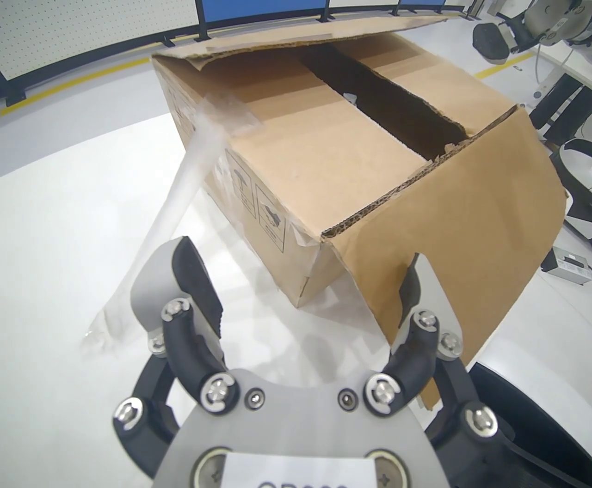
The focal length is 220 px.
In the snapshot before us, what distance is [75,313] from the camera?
0.747 ft

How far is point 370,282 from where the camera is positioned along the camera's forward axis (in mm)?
116

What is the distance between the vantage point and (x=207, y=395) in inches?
2.30

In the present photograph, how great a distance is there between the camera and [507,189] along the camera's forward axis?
17.1cm

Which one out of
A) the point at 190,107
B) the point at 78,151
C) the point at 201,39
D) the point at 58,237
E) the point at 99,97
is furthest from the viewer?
the point at 201,39

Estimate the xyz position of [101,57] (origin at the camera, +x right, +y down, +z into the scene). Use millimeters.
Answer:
(-1504, -1407, 1500)

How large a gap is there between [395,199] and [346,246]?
4.3 cm

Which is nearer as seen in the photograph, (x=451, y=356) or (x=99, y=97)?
(x=451, y=356)

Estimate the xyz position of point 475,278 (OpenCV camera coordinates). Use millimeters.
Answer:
(119, 24, 147)

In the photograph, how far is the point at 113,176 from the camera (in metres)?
0.32

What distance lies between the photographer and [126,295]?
24.3 cm

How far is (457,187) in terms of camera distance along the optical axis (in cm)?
14.6

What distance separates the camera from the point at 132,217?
29.0 centimetres

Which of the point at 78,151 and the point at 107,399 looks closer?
the point at 107,399

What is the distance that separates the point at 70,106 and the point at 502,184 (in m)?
2.17

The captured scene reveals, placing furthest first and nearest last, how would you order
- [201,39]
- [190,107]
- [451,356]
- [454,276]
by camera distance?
[201,39], [190,107], [454,276], [451,356]

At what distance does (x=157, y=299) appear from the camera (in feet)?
0.27

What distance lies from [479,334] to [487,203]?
9.5 cm

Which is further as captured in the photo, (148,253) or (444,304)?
(148,253)

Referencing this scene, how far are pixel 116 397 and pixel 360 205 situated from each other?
0.28 meters

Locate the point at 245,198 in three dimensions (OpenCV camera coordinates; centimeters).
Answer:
(-4.7, -3.9, 18.5)

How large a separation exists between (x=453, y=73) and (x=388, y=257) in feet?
0.85

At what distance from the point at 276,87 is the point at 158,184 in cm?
24.9
